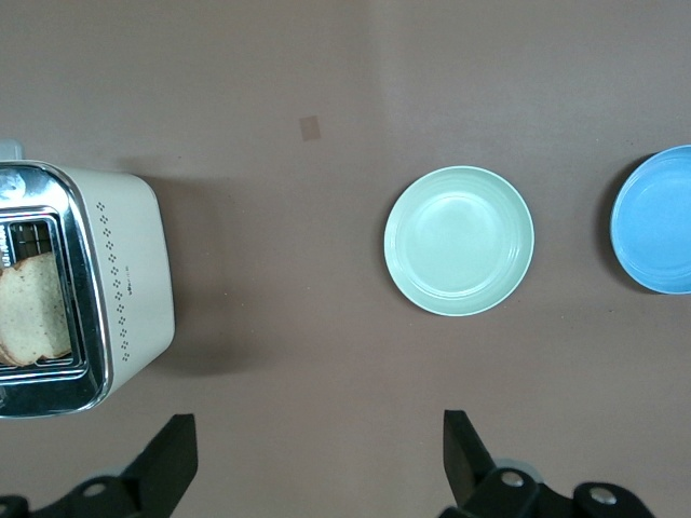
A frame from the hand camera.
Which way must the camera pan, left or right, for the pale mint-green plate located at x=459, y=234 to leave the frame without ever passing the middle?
Left
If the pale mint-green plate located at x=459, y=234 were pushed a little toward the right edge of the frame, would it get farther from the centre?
Yes
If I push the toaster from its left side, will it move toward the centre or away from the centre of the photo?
Toward the centre
